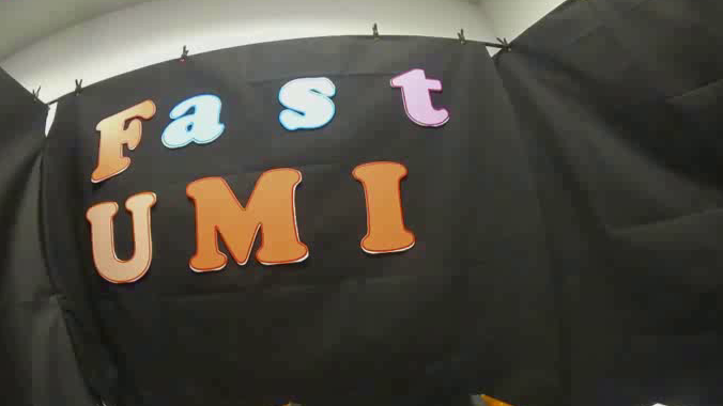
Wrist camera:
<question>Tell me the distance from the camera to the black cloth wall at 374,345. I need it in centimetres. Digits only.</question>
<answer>98.8</answer>
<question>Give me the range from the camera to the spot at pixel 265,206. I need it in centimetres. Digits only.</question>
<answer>112.4</answer>
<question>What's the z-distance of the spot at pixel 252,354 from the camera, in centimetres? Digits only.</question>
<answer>96.9</answer>
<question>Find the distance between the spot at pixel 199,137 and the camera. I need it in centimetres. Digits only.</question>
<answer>121.4</answer>
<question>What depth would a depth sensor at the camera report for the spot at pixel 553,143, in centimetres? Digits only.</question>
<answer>123.0</answer>
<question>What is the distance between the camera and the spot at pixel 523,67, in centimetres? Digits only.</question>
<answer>144.9</answer>
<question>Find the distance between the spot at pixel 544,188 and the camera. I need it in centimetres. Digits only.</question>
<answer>123.6</answer>
